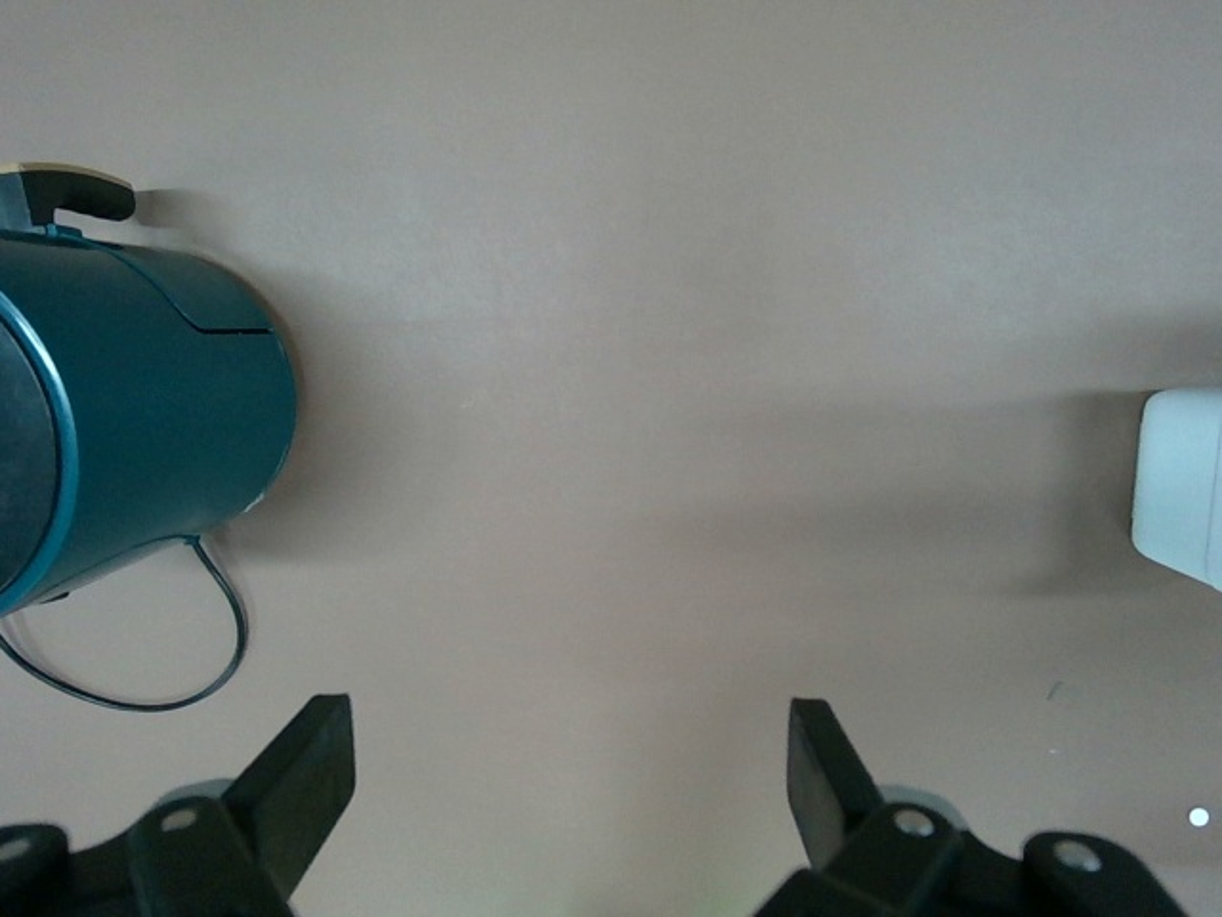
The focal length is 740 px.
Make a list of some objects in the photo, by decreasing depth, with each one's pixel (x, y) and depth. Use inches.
- white plastic box: [1177, 512]; 21.9 in
- teal cylindrical speaker: [147, 396]; 16.4 in

